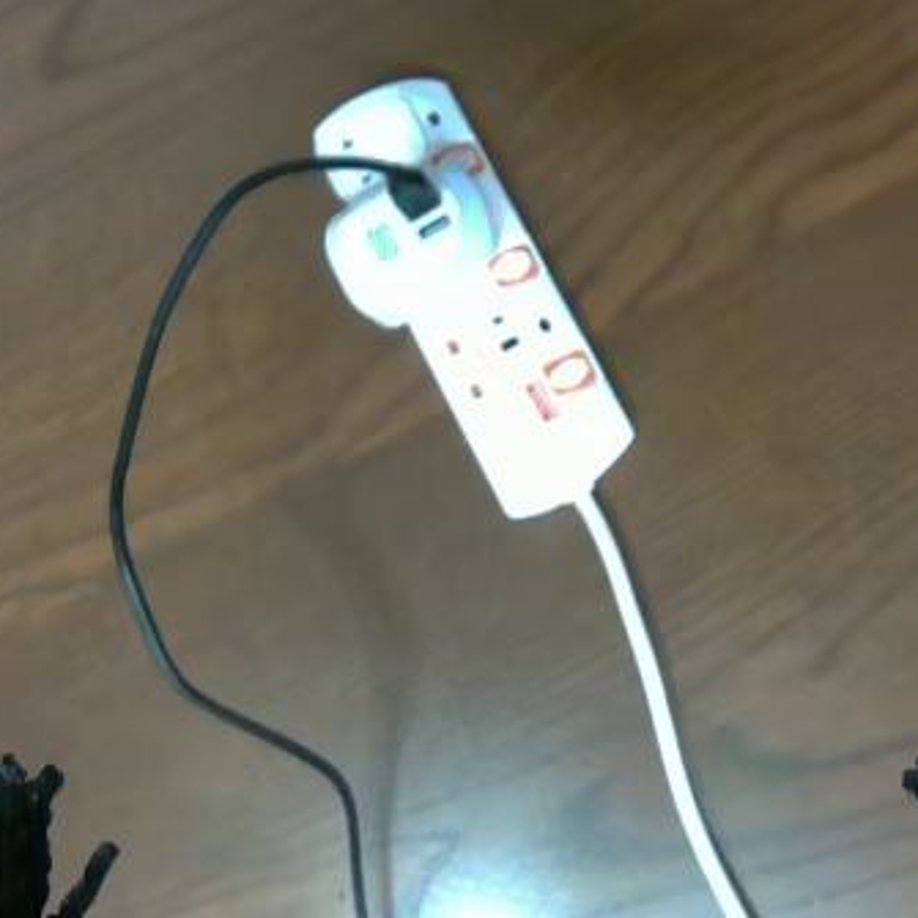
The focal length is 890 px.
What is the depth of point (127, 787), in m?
0.431
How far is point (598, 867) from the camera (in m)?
0.394
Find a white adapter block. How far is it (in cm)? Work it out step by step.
Location: (467, 286)
Endpoints: (350, 103), (568, 502)
Size in the image = √((568 − 350)² + (502 − 103)²) = 455 px
Actual size ≈ 20.4 cm
Distance = focal length × actual size ÷ size in the image = 890 × 20.4 ÷ 455 = 39.9 cm
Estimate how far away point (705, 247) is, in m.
0.408
